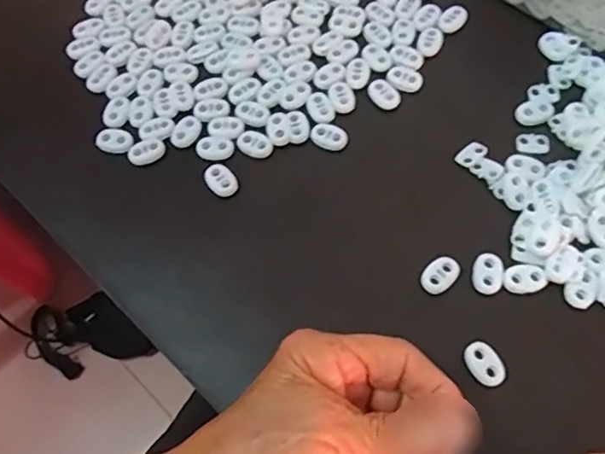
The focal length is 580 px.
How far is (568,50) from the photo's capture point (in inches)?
14.66

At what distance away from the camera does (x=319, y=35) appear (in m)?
0.392

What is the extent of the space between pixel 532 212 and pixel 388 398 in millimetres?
141

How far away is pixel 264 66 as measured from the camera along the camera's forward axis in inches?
14.99

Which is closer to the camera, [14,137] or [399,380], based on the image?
[399,380]

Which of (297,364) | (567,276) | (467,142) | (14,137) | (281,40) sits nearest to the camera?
(297,364)

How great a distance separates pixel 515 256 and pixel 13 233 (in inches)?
37.47

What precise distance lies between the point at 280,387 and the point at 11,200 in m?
0.901

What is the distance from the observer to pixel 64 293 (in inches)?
44.09

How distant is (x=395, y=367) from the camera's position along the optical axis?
0.811 ft

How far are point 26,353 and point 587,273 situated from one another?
3.313 feet

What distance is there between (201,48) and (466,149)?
187 mm

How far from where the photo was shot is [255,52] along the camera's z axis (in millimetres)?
383

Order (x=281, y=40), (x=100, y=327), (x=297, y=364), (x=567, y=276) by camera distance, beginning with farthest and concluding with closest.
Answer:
1. (x=100, y=327)
2. (x=281, y=40)
3. (x=567, y=276)
4. (x=297, y=364)

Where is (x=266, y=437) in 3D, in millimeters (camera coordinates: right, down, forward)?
(-14, 80, 221)

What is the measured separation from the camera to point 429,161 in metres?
0.351

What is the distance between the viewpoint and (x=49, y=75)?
530 mm

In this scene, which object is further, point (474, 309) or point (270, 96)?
point (270, 96)

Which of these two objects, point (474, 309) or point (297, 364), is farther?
point (474, 309)

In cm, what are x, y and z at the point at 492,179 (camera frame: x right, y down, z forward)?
(11.2, -2.8, 34.0)

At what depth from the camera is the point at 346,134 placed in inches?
14.14

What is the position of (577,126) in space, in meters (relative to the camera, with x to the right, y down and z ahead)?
(0.160, -0.058, 0.338)

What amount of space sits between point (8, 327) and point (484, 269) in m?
1.024
